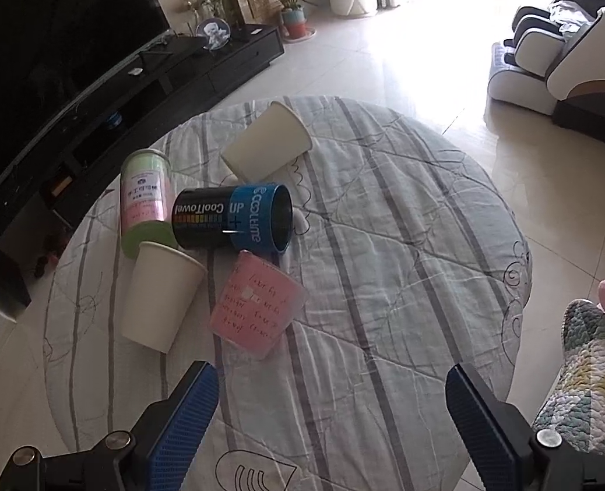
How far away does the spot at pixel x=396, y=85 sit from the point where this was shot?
1641 mm
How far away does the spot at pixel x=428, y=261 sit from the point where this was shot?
309 mm
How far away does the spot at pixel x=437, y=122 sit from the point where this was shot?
1438 mm
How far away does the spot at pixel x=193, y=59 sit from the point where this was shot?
1728 mm
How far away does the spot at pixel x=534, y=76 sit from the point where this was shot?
1225 mm
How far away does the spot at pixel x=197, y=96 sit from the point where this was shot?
1724 mm
